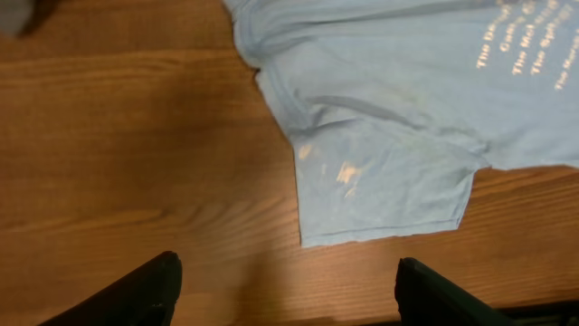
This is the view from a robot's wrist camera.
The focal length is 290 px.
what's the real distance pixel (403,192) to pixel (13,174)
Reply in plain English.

Around 41.9 cm, point to point.

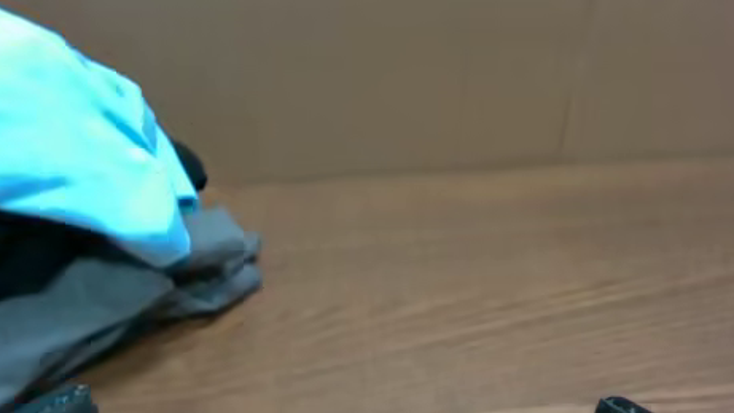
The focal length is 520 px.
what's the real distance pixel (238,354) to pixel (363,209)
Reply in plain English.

Around 24.7 cm, point to point.

